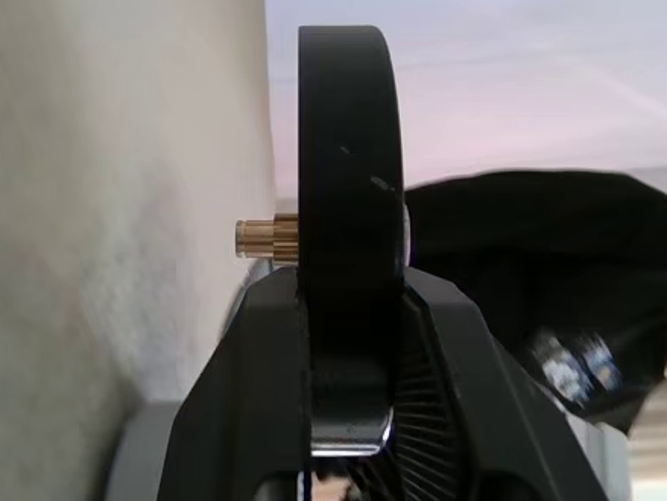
Work out how far the spot at pixel <339, 377> is from the camera's viewpoint.
[A] 1.9 inches
[B] 3.5 inches

B

How far back from the lens is the spot at pixel <373, 53>?
[A] 6.8 inches
[B] 3.7 inches
[C] 2.0 inches

B

When you look at this photo, can you tell me which of the two, the small brass pinion near <263, 236> or the spot at pixel <245, 334>, is positioned farther away from the camera that took it?
[A] the spot at pixel <245, 334>
[B] the small brass pinion near <263, 236>

B

I'd like the distance from the camera to the spot at pixel <96, 207>.
[A] 18.3 inches
[B] 8.1 inches
[C] 5.4 inches
[D] 12.2 inches

B

